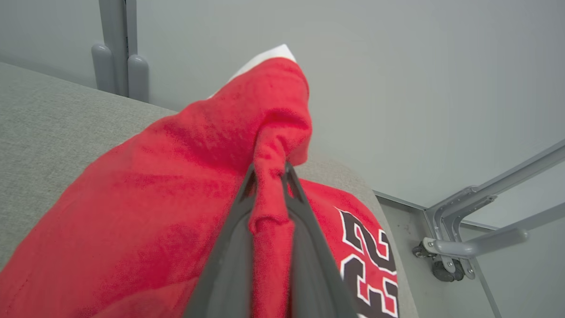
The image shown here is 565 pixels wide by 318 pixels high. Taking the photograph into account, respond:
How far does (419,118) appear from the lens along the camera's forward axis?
0.583 metres

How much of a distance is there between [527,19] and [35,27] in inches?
35.76

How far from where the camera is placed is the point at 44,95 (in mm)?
200

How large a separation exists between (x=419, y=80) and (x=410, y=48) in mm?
85

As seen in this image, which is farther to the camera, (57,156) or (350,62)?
(350,62)

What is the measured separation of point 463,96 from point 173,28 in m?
0.633

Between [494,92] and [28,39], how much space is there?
0.988 metres

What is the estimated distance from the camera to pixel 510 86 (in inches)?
20.10

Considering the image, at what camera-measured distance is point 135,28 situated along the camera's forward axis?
40.9cm

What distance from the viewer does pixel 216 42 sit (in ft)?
1.424

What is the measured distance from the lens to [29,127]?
0.173m

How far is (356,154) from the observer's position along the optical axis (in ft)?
2.252

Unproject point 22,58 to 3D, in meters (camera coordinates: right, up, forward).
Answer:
(-0.542, 0.209, 0.433)

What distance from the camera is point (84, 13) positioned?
383mm

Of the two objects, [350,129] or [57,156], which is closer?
[57,156]

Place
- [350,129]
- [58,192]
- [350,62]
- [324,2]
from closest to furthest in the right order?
[58,192]
[324,2]
[350,62]
[350,129]

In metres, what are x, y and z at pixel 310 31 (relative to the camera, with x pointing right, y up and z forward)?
(0.050, 0.235, 0.423)
